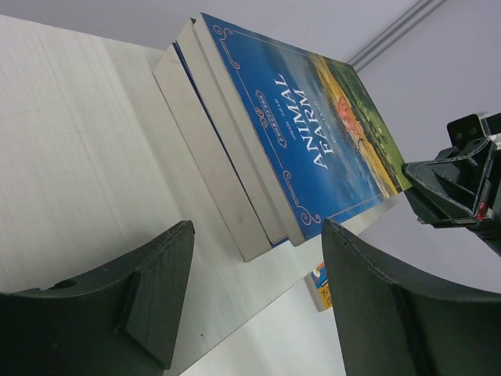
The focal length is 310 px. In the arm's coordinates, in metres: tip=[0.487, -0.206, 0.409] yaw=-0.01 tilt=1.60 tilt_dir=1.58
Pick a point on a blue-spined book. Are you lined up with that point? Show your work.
Blue-spined book: at (324, 152)
Going straight down, the gripper lands at: (211, 259)
Gap right in the picture ≈ 0.046 m
Gap up in the picture ≈ 0.074 m
Picture right, in the arm's axes = (cos(yaw), sin(yaw)) = (cos(-0.01), sin(-0.01)) = (1.000, -0.010)
Picture up, in the arm's axes = (-sin(yaw), cos(yaw)) = (0.010, 1.000)
Move = gap right · picture right + gap up · picture up = 0.046 · (1.000, -0.010) + 0.074 · (0.010, 1.000) = (0.047, 0.074) m
Target = tip + move = (0.487, -0.206) + (0.047, 0.074) = (0.534, -0.132) m
Distance to move = √(0.047² + 0.074²) = 0.088 m
Lined up (within 0.02 m)? 0.088 ≥ 0.02, so no
